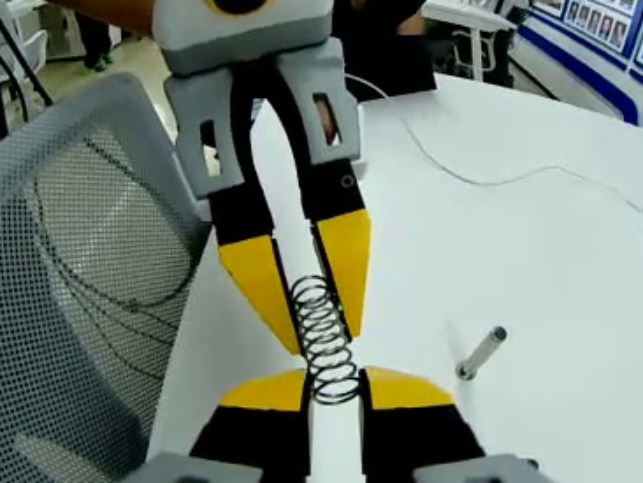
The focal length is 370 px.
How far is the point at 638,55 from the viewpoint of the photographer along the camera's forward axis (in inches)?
67.75

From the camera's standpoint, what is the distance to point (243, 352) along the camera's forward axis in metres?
0.26

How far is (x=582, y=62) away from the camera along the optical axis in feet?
8.06

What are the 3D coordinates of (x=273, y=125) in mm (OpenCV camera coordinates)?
(-67, -158, 488)

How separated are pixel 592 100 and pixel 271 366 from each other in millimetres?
3435

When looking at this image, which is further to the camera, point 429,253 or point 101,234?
point 429,253

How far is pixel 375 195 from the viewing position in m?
0.40

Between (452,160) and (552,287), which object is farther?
(452,160)

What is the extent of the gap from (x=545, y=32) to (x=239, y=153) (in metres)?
4.29

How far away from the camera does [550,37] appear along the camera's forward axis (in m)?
2.89

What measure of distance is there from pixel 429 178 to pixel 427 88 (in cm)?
31.3

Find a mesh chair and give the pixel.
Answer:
(18,290)

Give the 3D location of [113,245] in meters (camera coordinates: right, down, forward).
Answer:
(-0.164, 0.007, 0.260)

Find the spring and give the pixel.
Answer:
(327, 343)

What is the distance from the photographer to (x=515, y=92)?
2.390ft

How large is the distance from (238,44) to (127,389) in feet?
0.83

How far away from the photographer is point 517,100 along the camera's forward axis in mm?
689

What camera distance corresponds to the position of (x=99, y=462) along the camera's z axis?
198 mm

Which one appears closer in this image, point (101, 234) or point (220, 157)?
point (220, 157)
